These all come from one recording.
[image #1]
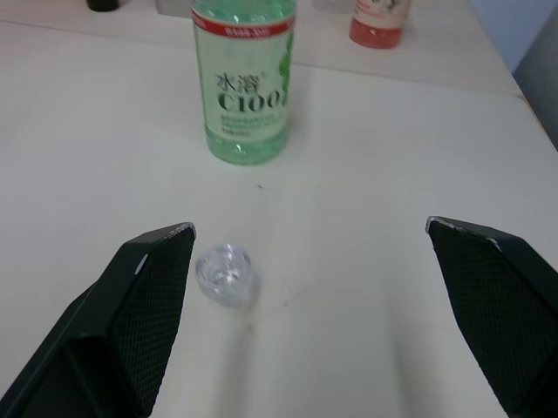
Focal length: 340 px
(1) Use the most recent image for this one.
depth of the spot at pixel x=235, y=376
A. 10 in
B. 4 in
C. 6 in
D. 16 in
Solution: C
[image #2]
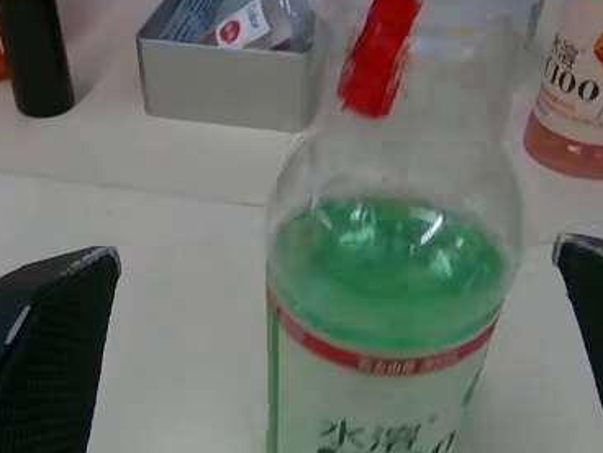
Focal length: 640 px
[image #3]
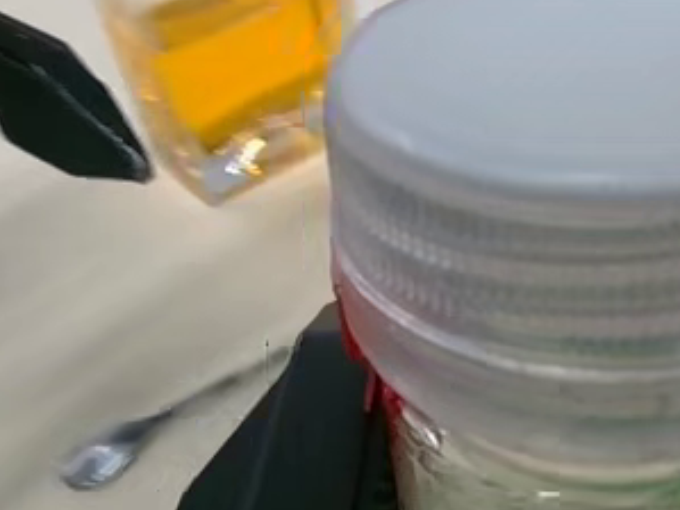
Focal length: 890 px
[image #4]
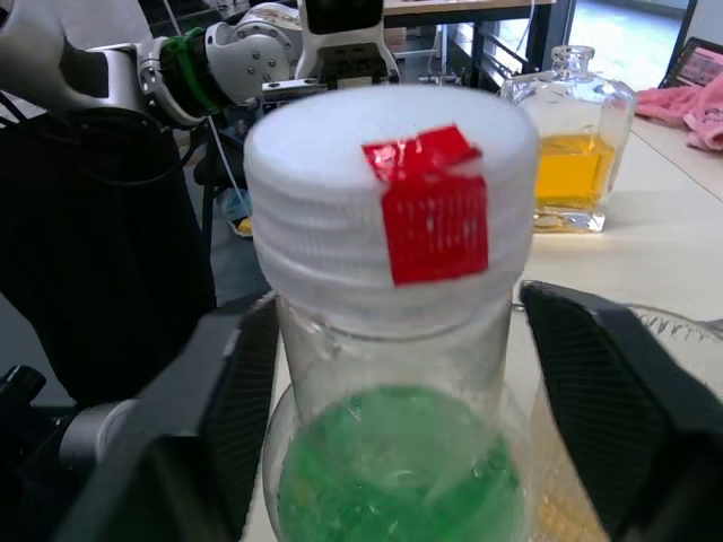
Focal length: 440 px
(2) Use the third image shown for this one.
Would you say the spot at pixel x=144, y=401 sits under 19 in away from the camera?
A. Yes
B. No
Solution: A
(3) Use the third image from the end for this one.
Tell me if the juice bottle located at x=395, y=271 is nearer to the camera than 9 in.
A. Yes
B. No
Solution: A
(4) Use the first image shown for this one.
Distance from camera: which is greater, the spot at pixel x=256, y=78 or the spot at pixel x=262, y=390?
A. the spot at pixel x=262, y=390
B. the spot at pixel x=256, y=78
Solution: B
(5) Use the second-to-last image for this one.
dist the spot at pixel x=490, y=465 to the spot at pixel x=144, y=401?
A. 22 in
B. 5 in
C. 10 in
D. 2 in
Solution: C
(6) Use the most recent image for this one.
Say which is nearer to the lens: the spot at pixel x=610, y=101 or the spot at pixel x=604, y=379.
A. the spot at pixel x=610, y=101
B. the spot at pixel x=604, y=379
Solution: B
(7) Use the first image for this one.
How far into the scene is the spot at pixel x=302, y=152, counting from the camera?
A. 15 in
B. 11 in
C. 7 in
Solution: B
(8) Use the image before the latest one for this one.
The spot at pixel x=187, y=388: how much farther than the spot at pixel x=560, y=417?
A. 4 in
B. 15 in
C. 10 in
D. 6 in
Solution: C
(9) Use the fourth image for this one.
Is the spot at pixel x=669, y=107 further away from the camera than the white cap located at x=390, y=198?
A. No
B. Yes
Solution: B
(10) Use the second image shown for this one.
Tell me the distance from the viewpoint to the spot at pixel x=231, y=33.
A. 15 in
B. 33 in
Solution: A
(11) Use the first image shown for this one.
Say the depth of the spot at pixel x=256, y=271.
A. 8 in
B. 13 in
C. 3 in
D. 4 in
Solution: A
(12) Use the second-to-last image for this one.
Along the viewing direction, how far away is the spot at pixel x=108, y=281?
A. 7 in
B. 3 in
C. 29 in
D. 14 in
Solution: D
